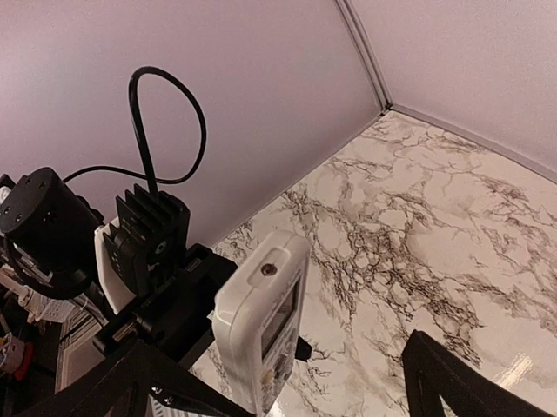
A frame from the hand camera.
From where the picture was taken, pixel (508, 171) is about 42.0 centimeters away.
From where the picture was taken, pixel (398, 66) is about 62.6 centimeters away.
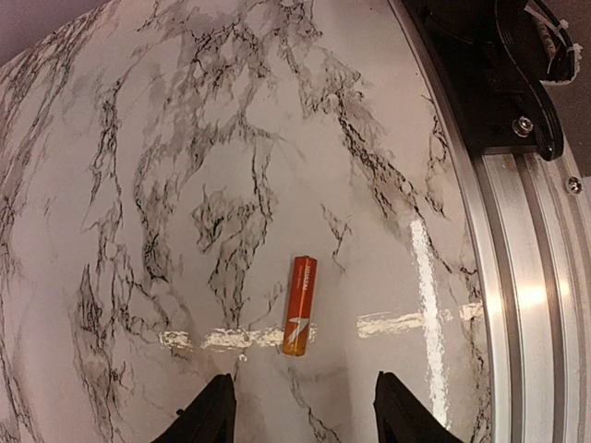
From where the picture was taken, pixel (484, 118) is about 14.1 centimeters away.
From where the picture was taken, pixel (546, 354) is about 11.5 centimeters away.
